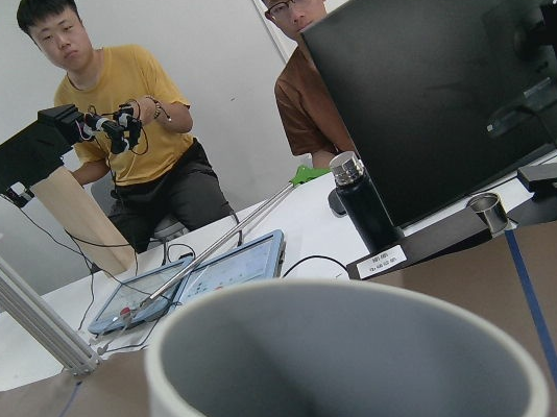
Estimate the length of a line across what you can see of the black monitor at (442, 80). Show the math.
Physical size ~ 26.9 cm
Edges: (347, 127), (536, 34)
Size in the image = sqrt((536 - 347)**2 + (127 - 34)**2) = 211 px
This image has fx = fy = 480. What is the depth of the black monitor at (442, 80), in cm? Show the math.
Depth = focal length * physical size / size in the image = 480 * 26.9 / 211 = 61.2 cm
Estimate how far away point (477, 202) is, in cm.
81.9
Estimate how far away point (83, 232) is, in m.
1.598
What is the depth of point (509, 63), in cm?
63.9
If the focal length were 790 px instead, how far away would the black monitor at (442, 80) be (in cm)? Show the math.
Depth = focal length * physical size / size in the image = 790 * 26.9 / 211 = 100.7 cm
